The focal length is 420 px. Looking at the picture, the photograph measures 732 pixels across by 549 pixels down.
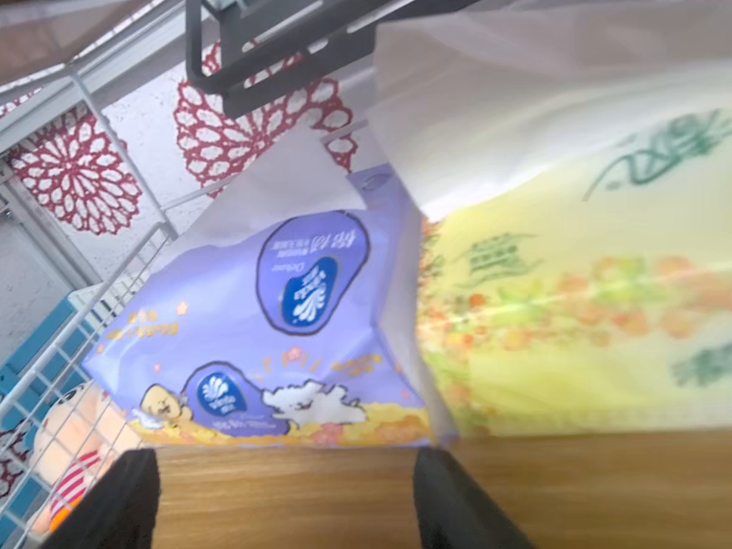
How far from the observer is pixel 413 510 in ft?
0.379

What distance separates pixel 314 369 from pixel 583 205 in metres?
0.082

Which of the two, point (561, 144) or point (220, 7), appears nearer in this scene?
point (561, 144)

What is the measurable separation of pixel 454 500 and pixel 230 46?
34.0cm

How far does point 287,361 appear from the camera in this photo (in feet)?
0.436

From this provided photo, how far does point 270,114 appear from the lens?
417 mm

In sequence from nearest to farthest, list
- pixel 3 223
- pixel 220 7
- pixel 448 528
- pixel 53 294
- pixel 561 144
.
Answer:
pixel 448 528 → pixel 561 144 → pixel 220 7 → pixel 3 223 → pixel 53 294

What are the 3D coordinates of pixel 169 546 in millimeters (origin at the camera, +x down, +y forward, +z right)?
(76, 122, -59)

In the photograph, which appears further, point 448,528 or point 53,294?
point 53,294

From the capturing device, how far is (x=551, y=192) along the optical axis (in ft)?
0.391

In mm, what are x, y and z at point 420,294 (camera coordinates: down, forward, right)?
(5, 125, 14)

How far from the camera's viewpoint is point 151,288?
0.167 m

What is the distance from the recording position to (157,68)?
0.394m

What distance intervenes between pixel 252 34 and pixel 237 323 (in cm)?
26.0

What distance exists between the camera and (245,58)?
0.271m

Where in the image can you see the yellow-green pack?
(660,272)

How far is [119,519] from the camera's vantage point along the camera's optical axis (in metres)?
0.074

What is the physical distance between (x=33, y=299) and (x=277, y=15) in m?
0.527
